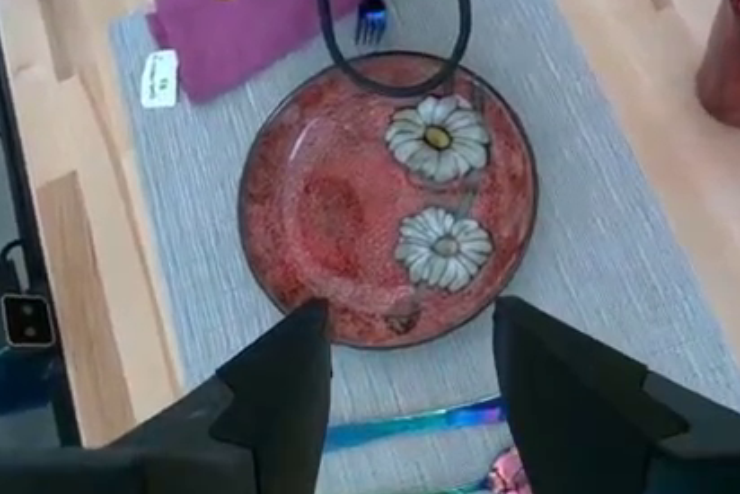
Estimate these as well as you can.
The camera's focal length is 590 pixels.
Suppose a fan blew on the placemat seen at 604,275 from the side that faces away from the centre of the picture. Which way would it get pushed, left or right?

Left

Turning the camera which way, right or left, would succeed in moving the placemat seen at 604,275 toward the centre of the frame?

Right

